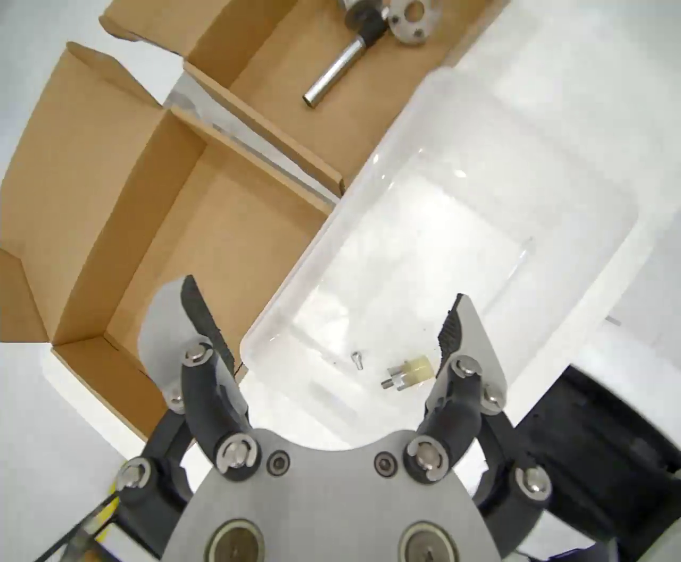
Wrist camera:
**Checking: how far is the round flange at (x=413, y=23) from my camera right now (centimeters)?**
about 25.4 cm

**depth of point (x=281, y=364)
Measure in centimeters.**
about 24.3 cm

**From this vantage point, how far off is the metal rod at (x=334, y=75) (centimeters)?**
about 27.7 cm

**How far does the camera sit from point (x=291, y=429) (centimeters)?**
about 31.7 cm

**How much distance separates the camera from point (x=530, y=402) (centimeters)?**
about 27.9 cm

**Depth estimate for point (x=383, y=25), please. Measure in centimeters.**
about 26.5 cm

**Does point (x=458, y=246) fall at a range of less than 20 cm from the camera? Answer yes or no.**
no

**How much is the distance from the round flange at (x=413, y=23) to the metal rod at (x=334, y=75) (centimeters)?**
about 9.8 cm

